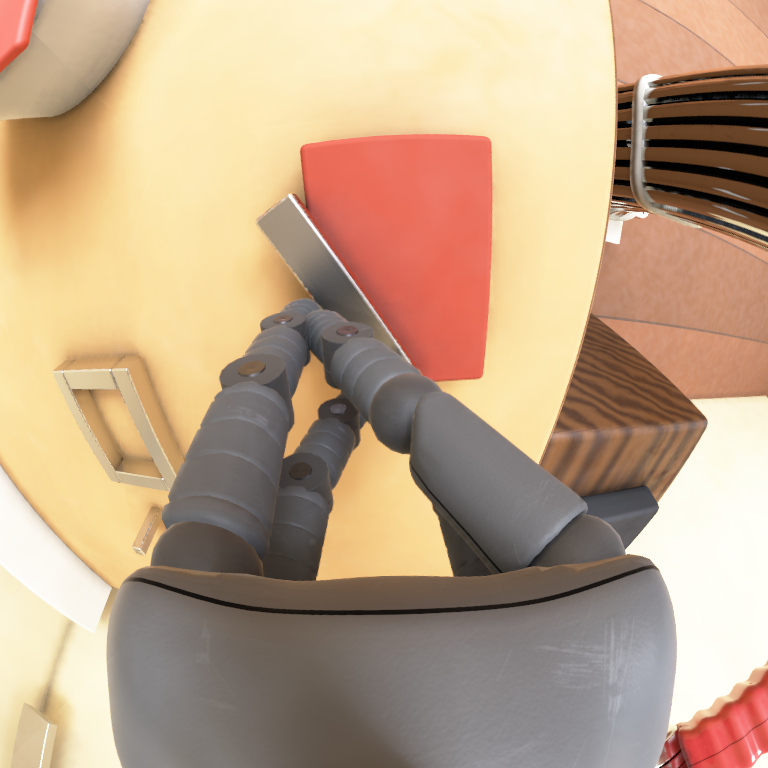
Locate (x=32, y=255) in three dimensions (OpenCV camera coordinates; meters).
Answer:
(-0.276, -0.101, 0.148)

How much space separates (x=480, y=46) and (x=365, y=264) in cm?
13.7

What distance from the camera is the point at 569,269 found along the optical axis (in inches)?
6.79

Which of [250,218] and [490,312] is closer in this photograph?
[250,218]

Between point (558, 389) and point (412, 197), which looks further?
point (558, 389)

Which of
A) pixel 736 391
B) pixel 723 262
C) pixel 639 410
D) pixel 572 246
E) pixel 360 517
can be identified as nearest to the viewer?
pixel 572 246

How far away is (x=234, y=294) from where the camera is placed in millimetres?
181

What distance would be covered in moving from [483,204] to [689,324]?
1.708m

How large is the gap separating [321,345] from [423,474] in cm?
5.8

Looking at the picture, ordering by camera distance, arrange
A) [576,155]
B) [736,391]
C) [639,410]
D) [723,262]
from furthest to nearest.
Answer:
1. [736,391]
2. [723,262]
3. [639,410]
4. [576,155]

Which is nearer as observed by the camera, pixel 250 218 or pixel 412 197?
pixel 412 197

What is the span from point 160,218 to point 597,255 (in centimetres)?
26.1

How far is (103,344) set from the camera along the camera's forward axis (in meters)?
0.195

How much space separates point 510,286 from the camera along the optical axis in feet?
0.590

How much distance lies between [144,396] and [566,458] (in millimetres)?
473

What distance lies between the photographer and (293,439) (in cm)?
24.2

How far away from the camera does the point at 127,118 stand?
11.3 centimetres

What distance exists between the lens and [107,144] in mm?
119

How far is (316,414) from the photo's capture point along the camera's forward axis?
0.752 feet

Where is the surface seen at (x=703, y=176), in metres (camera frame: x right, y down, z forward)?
(0.410, -0.266, 0.234)

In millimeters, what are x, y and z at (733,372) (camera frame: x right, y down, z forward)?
(2090, -69, 1249)

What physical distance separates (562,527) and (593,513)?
50.2cm

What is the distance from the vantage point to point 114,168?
0.424 feet
